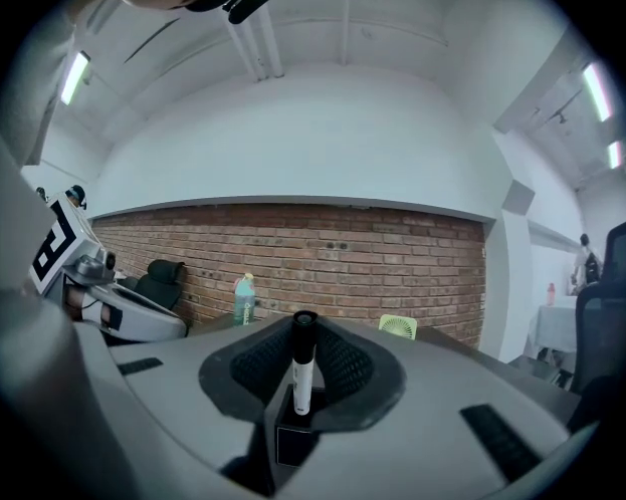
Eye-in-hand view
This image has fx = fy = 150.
- The marker located at (302,379) or the point at (428,273): which one is farther away from the camera?
- The point at (428,273).
- Of the point at (346,225) and the point at (239,284), which sits deeper in the scene?
- The point at (346,225).
- The point at (343,158) is how far from the camera? (Unit: cm)
- 74.7cm.
- Does the point at (249,208) appear closer to the camera than the point at (359,192) in this picture?
- No.
